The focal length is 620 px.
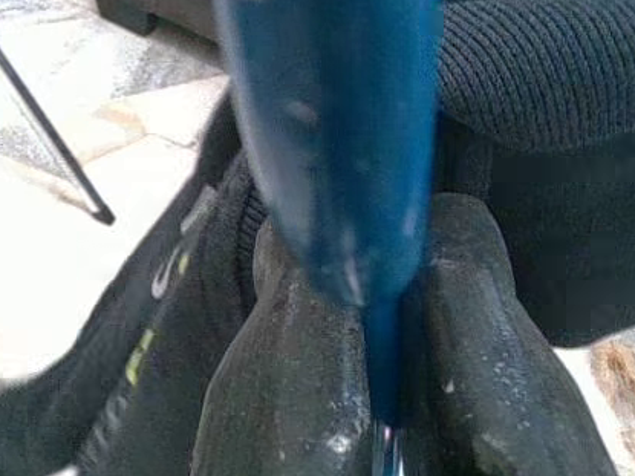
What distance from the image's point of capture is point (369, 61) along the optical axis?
6.3cm

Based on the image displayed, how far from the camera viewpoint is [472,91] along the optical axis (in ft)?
0.275

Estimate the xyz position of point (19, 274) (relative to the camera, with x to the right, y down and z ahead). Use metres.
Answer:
(-0.440, 0.054, 0.909)

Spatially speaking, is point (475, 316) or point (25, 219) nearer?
point (475, 316)

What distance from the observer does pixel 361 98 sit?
66 mm

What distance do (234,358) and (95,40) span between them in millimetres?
1381

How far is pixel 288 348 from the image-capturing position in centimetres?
6.3

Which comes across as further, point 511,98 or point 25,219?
point 25,219

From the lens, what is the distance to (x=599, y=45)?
0.077m

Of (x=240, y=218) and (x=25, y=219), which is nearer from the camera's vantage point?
(x=240, y=218)

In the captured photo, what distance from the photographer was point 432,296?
69mm

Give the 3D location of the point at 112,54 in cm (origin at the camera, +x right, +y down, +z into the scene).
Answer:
(-43.2, -38.6, 127.7)

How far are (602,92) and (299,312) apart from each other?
50 millimetres

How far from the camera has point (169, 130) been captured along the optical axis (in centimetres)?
117.4

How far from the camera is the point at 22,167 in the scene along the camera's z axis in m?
1.028

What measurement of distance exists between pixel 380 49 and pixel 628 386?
47.38 inches

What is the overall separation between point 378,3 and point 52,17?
144.7 centimetres

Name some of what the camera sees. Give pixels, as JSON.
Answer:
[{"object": "blue hanger", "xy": [322, 69]}]
